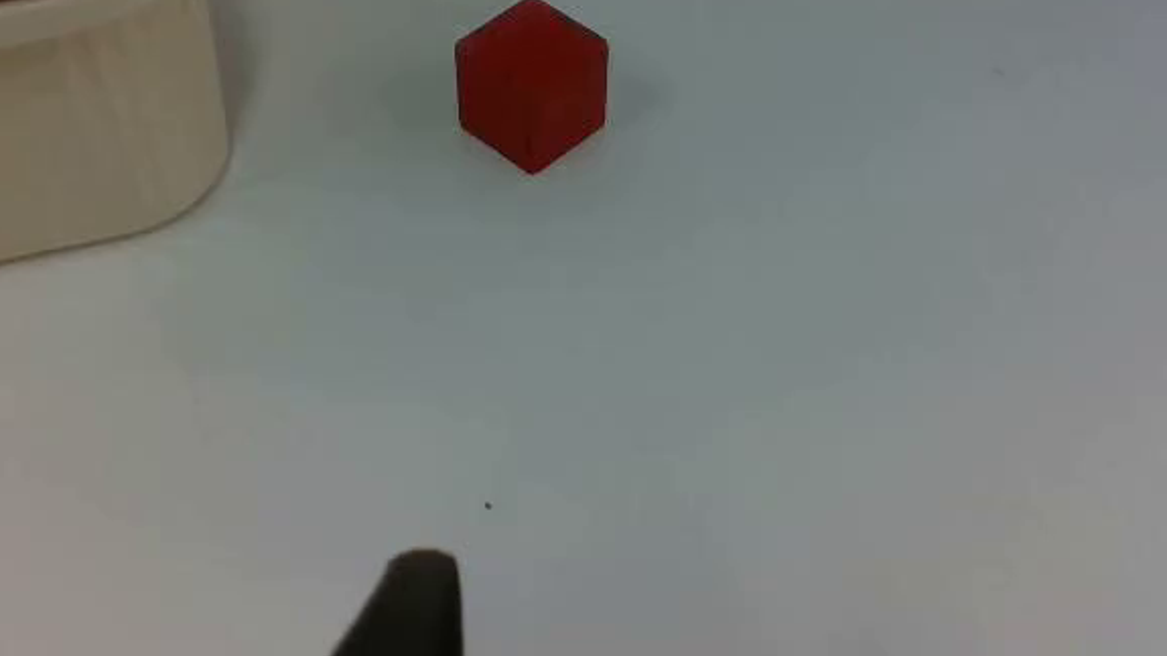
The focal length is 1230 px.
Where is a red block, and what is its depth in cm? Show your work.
Location: (532, 84)
Edge pixels: (464, 131), (600, 34)
Span in the image = √((600 - 464)² + (131 - 34)²) = 167 px
Actual span ≈ 7.6 cm
Depth = focal length · actual span / span in the image = 1230 · 7.6 / 167 = 56.0 cm
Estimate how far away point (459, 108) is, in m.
0.568
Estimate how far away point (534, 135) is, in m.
0.537
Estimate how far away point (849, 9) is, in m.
0.632
